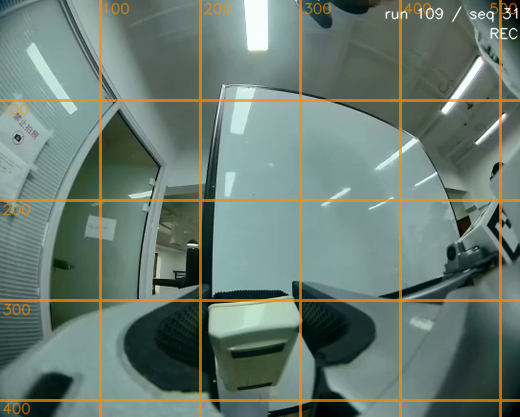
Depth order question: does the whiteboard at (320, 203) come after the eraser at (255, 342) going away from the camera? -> Yes
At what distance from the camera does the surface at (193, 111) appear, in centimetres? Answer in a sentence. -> It's 151.6 centimeters away.
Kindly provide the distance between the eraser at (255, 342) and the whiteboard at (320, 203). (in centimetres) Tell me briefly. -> Looks like 27.6 centimeters.
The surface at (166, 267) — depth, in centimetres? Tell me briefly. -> About 276.8 centimeters.
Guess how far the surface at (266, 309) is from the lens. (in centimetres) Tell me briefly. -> 6.6 centimeters from the camera.
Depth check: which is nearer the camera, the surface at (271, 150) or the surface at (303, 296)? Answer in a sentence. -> The surface at (303, 296) is nearer the lens.
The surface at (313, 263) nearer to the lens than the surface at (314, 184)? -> Yes
